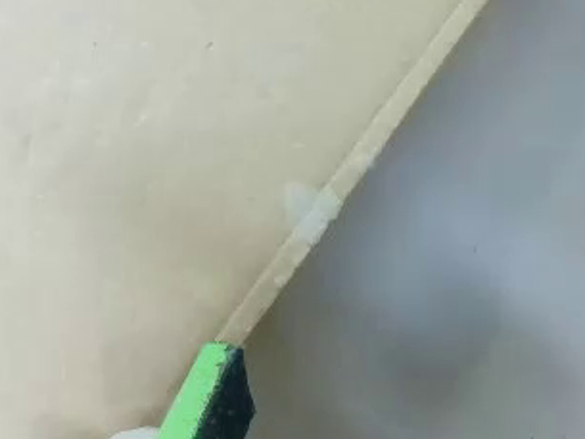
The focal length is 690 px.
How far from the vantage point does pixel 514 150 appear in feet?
0.856

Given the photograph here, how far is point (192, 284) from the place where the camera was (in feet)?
0.497

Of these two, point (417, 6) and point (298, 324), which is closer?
point (417, 6)

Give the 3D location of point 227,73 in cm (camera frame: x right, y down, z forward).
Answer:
(-1.5, -3.1, 14.7)

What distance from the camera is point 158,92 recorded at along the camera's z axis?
145 mm

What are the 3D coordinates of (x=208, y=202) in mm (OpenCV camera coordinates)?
(-18, -4, 150)

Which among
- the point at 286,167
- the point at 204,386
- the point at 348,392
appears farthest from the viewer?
the point at 348,392

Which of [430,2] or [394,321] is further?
[394,321]

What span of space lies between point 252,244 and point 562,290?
0.514ft

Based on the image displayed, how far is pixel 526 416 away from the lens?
0.255m

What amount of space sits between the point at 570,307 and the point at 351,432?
3.89 inches

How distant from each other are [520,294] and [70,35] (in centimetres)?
19.3

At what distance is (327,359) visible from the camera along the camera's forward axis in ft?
0.848

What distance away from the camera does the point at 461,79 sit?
26.3 cm

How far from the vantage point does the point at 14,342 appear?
144 mm

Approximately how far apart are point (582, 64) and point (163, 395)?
212mm

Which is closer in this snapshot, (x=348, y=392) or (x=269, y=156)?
(x=269, y=156)

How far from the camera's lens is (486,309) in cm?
25.8

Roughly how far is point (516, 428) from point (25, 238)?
199 mm

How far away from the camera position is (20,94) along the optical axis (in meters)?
0.138

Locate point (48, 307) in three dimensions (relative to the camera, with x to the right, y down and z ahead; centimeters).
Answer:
(-5.4, 2.0, 14.5)

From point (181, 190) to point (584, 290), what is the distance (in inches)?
7.09

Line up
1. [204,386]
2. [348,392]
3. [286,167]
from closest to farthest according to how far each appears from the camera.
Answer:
[204,386] < [286,167] < [348,392]
